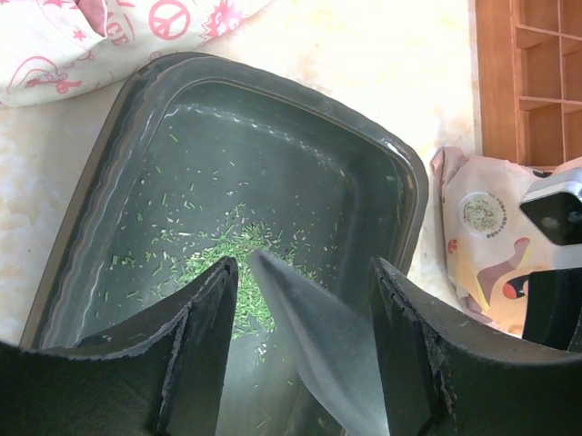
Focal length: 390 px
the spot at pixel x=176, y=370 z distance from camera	8.1 centimeters
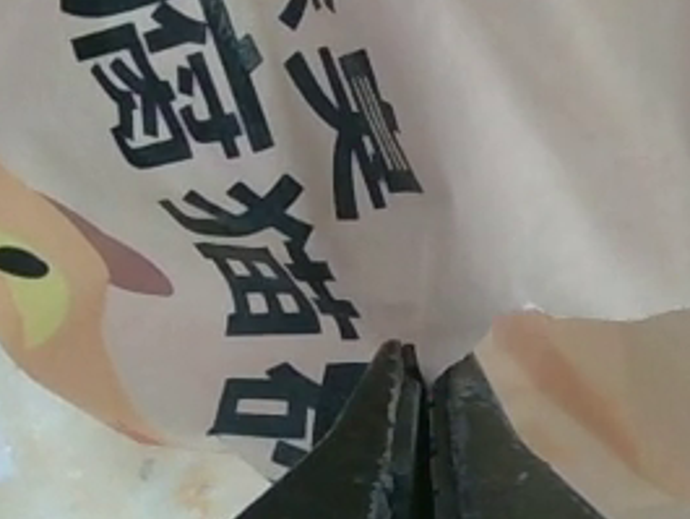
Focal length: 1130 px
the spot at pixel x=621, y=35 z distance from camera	12.8 centimeters
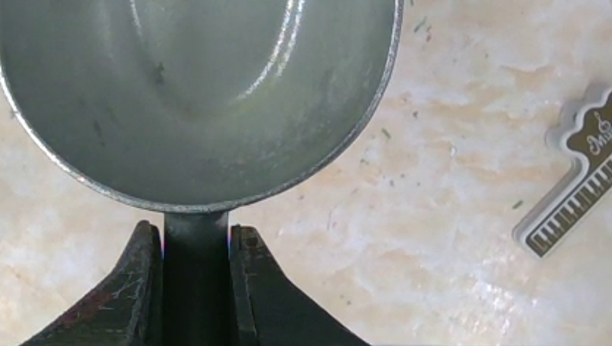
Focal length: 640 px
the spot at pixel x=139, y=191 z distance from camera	12.6 centimeters
